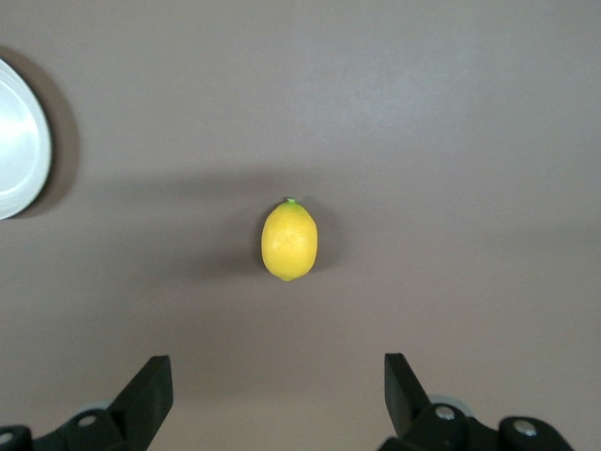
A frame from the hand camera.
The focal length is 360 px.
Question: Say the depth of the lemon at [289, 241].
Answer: From where the picture was taken, the lemon at [289, 241] is about 37.5cm away.

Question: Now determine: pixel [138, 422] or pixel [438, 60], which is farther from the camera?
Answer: Out of pixel [138, 422] and pixel [438, 60], the one further from the camera is pixel [438, 60].

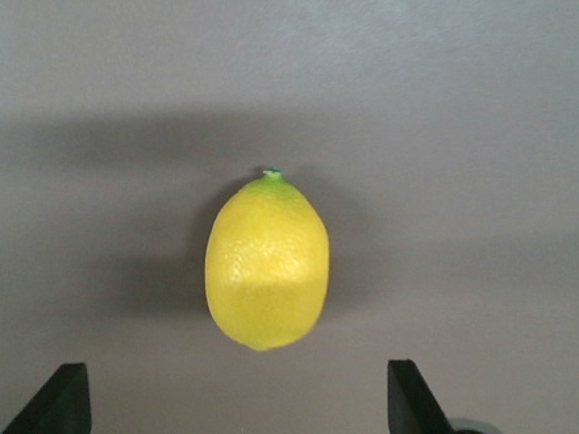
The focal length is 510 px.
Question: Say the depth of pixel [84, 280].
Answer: From where the picture was taken, pixel [84, 280] is about 29.5cm away.

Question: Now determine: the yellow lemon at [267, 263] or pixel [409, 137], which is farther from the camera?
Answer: Out of the yellow lemon at [267, 263] and pixel [409, 137], the one further from the camera is pixel [409, 137].

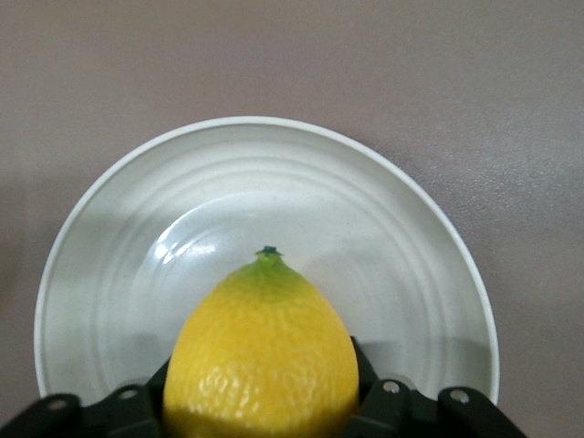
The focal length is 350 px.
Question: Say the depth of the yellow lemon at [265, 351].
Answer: From where the picture was taken, the yellow lemon at [265, 351] is about 10.2cm away.

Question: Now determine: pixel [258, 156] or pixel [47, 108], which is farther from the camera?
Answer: Out of pixel [258, 156] and pixel [47, 108], the one further from the camera is pixel [47, 108].

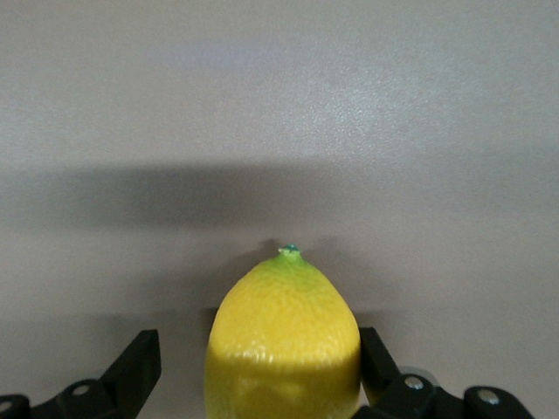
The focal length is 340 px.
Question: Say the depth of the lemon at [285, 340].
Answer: From where the picture was taken, the lemon at [285, 340] is about 11.3cm away.

